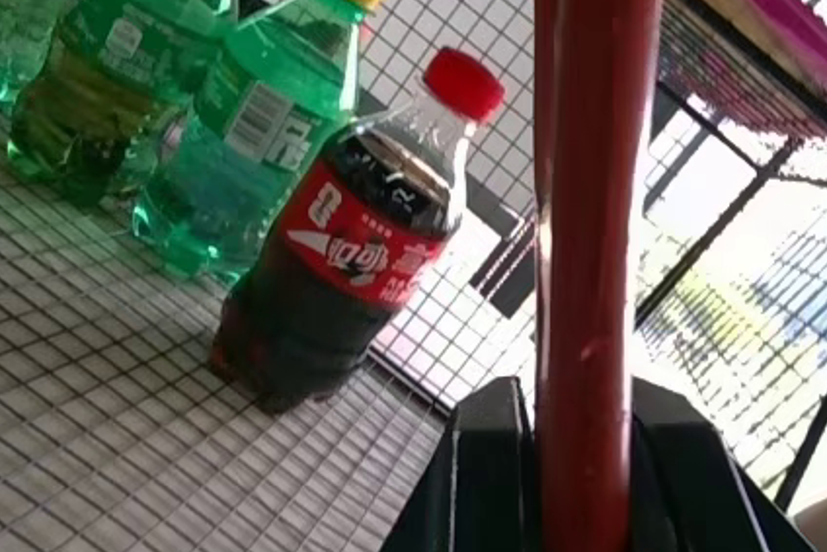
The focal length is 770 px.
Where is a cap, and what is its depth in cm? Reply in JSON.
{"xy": [459, 80], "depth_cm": 26.8}
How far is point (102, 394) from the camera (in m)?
0.247
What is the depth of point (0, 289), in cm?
25.5
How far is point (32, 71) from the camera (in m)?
0.328
